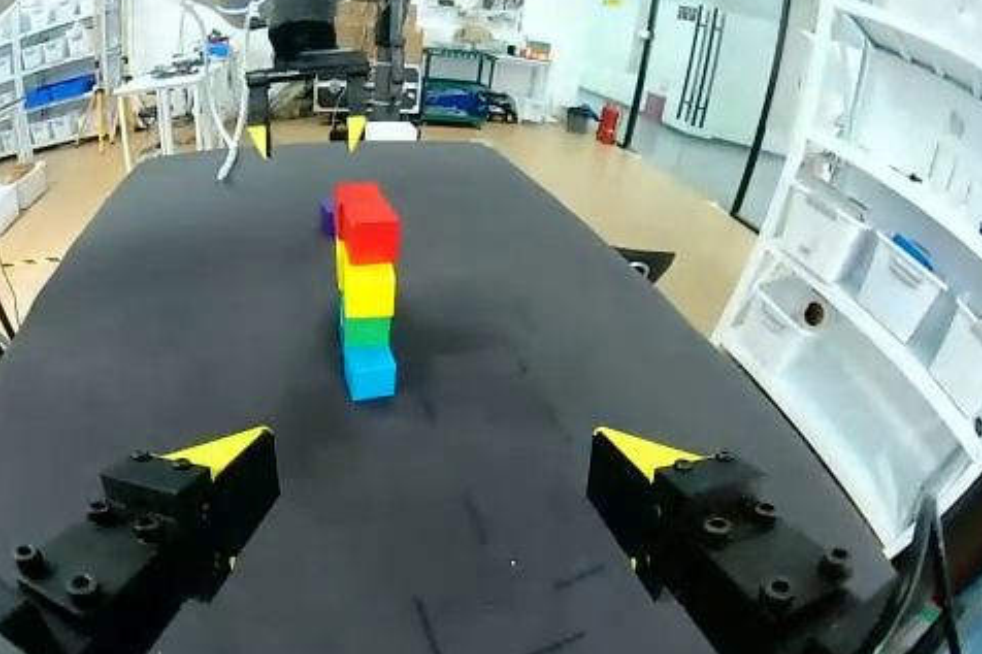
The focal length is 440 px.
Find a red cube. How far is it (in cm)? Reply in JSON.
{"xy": [368, 230], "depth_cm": 25.3}
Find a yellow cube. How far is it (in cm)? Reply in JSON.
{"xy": [368, 285], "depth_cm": 25.7}
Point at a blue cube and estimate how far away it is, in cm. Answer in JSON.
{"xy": [368, 364], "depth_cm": 27.7}
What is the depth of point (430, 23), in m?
4.048
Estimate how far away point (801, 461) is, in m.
0.254
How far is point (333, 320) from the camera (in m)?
0.353
